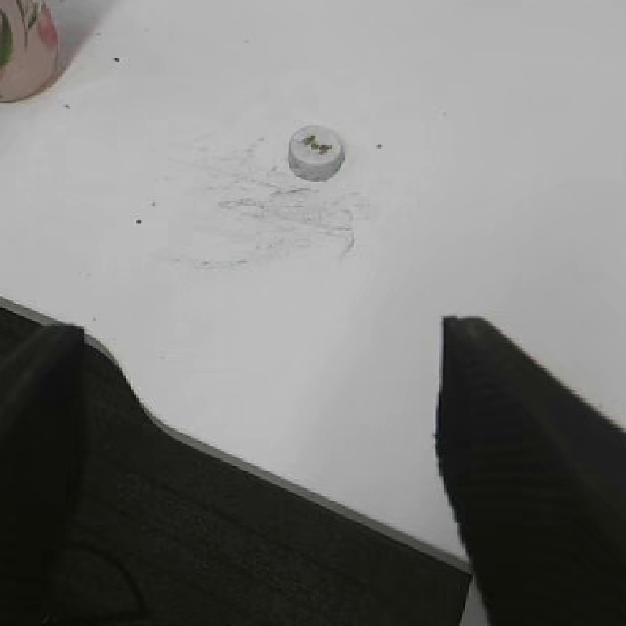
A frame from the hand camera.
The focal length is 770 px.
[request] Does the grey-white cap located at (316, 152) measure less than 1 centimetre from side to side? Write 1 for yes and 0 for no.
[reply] 0
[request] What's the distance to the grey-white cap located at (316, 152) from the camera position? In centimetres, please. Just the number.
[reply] 41.4
